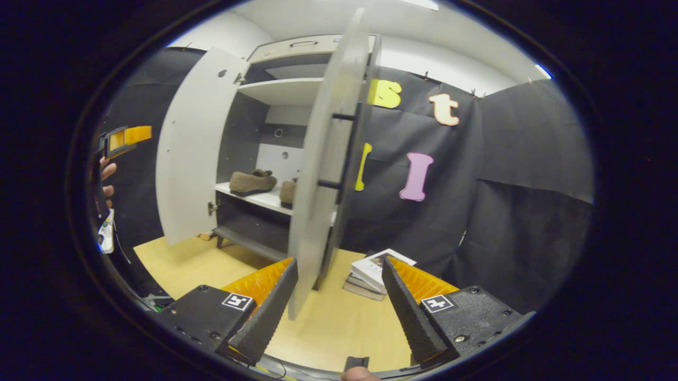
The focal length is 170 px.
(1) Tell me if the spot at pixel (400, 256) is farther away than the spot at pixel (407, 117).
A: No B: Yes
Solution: A
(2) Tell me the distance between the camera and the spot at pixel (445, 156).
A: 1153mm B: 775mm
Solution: B
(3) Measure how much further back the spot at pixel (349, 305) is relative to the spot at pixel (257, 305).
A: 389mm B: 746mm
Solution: A
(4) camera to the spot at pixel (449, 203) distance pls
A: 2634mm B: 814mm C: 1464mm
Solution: B
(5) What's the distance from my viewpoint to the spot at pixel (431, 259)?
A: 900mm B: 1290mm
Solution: A
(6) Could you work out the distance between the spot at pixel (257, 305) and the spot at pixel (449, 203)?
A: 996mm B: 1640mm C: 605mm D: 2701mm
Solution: A
